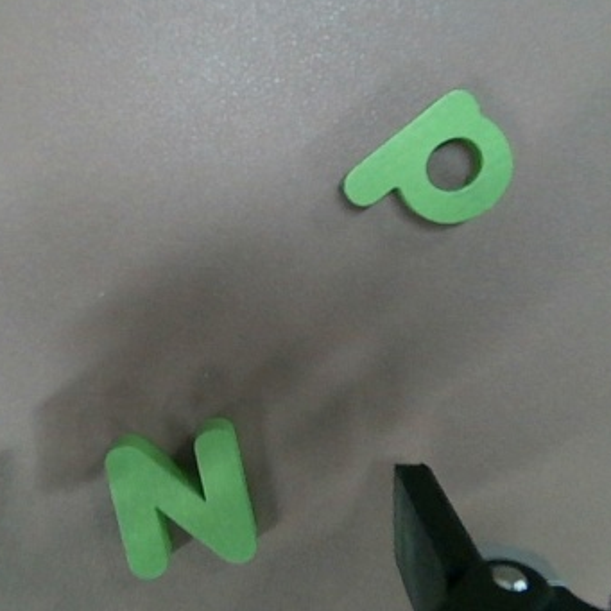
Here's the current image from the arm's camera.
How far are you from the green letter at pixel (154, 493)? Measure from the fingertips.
Roughly 13 millimeters.
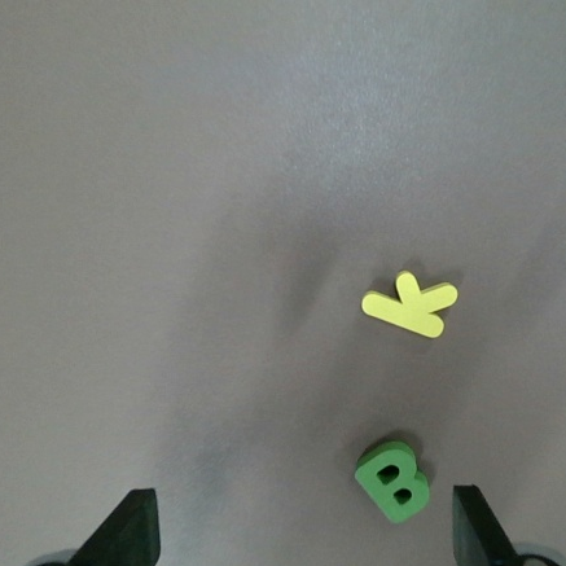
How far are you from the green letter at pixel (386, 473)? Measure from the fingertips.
Roughly 61 millimeters.
